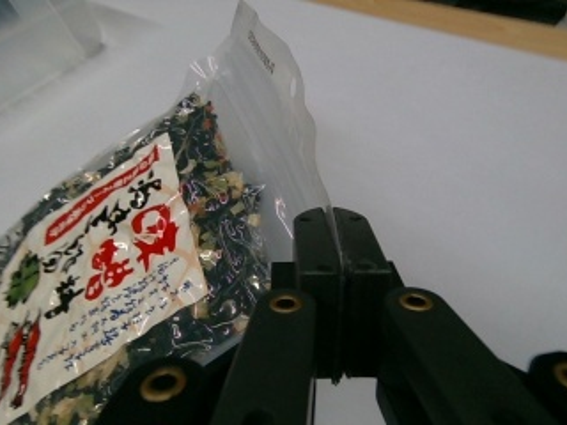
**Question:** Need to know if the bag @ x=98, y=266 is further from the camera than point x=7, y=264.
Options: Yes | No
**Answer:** No

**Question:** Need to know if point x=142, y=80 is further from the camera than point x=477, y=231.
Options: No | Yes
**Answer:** Yes

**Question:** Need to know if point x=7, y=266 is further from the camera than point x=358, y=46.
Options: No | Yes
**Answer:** No

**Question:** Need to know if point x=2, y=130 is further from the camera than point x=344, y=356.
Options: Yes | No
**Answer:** Yes

